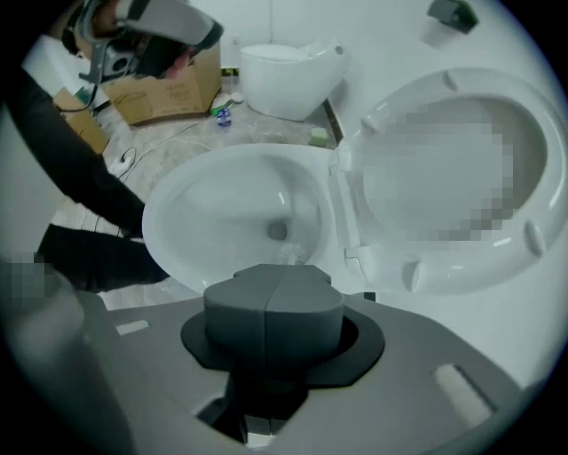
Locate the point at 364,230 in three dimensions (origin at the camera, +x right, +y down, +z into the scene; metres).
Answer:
(0.159, 0.014, 0.242)

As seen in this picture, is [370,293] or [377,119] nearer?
[377,119]

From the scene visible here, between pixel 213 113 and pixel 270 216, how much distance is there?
920mm

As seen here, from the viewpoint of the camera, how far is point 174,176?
24.3 centimetres

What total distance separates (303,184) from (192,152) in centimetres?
76.0

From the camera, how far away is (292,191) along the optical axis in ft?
1.28

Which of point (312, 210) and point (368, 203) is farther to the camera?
point (312, 210)

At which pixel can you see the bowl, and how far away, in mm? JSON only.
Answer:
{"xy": [177, 204], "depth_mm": 264}

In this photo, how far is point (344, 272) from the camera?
270mm

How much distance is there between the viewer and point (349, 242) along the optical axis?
0.25m

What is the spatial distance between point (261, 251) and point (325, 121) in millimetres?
1154

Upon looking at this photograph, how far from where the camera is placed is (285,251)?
1.448 feet

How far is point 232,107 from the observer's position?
79.0 centimetres

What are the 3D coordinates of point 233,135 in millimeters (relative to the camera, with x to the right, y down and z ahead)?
(-325, -566, 743)

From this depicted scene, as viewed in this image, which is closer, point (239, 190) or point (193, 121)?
point (239, 190)

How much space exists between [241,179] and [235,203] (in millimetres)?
82

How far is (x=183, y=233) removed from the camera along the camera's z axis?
271 mm

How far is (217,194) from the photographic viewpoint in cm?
33.6

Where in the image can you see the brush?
(289, 253)
